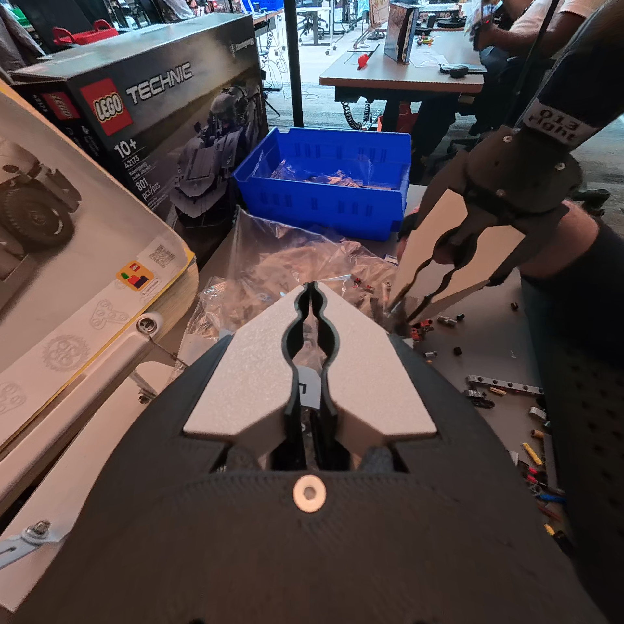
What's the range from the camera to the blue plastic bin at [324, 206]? About 44 centimeters.
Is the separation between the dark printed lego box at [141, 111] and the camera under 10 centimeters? No.
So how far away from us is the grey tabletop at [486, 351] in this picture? About 34 centimeters.
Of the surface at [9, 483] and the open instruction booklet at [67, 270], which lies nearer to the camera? The surface at [9, 483].
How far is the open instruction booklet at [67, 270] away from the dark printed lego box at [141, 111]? About 26 centimeters.
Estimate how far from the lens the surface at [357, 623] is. About 4 centimeters.
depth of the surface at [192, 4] About 237 centimeters.
